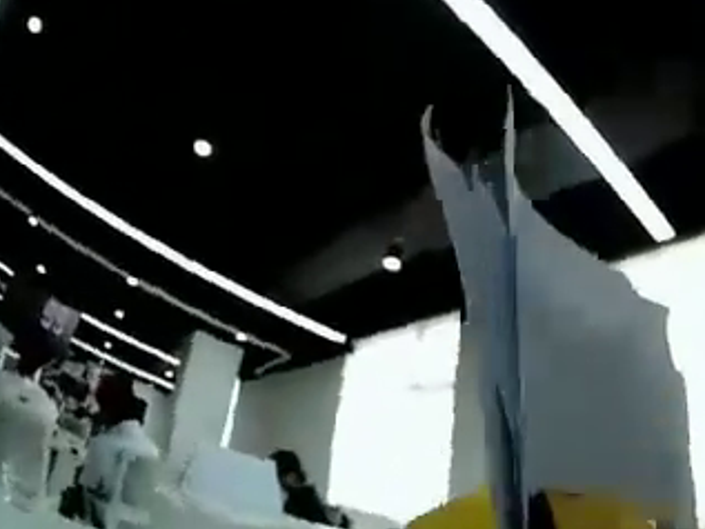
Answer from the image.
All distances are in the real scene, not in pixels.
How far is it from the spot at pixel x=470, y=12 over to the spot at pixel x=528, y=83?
About 0.42 m.
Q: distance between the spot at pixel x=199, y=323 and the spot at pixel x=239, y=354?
About 0.67 m.
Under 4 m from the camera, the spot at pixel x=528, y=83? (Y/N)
Y.
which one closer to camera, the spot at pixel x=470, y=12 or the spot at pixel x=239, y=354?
The spot at pixel x=470, y=12.
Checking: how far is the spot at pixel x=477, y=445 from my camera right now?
About 3.16 m.
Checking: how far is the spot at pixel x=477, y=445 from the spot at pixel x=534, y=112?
About 2.33 m.
